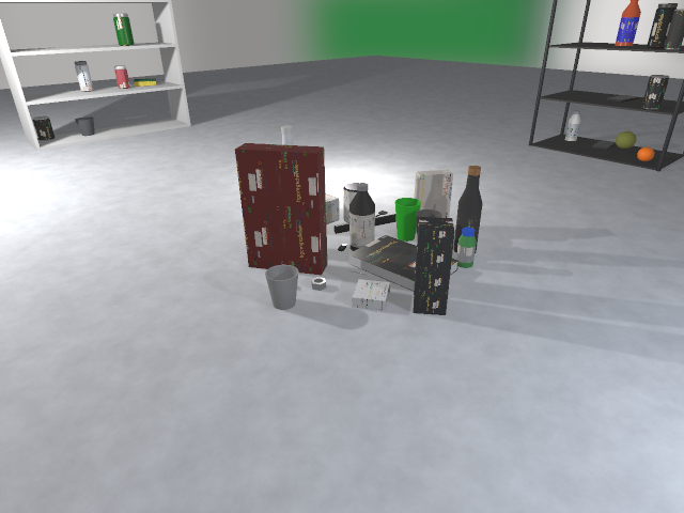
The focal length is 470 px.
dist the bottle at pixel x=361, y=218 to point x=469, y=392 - 56.1 cm
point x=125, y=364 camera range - 87.8 cm
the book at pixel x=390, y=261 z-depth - 116.8 cm
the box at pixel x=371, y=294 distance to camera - 103.7 cm
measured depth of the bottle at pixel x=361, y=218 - 122.6 cm
